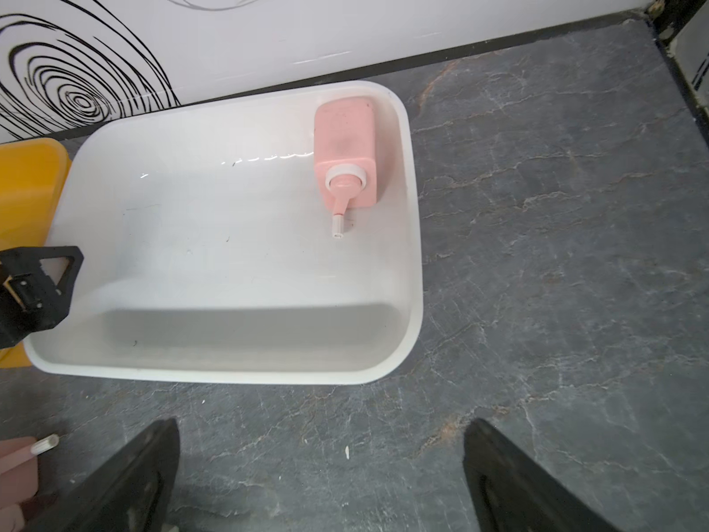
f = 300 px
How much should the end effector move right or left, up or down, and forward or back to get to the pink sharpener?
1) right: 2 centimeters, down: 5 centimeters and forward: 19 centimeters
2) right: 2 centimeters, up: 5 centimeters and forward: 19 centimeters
2) right: 2 centimeters, up: 5 centimeters and forward: 19 centimeters
